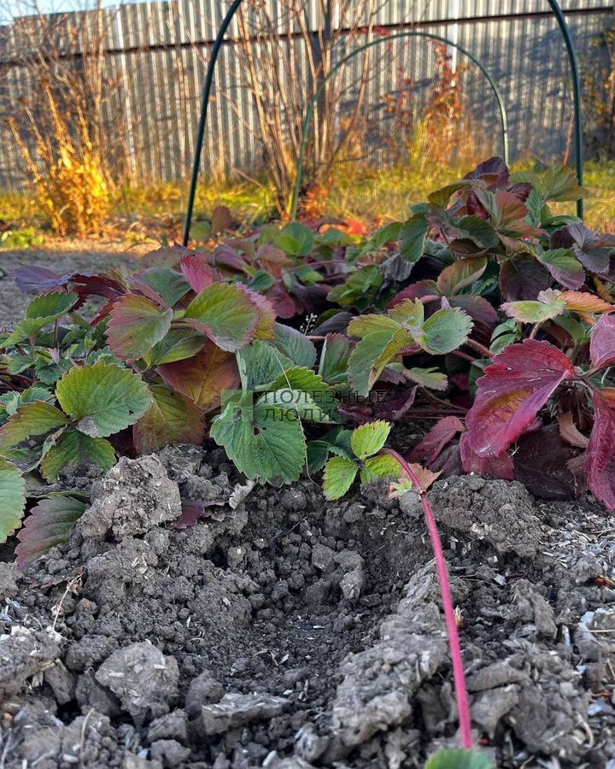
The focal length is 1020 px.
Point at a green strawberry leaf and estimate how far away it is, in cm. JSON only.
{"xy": [102, 398], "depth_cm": 72.1}
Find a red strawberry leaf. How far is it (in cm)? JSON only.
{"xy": [514, 394], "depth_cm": 64.3}
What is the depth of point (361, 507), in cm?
69.5
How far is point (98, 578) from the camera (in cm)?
62.9
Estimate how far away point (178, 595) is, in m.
0.637
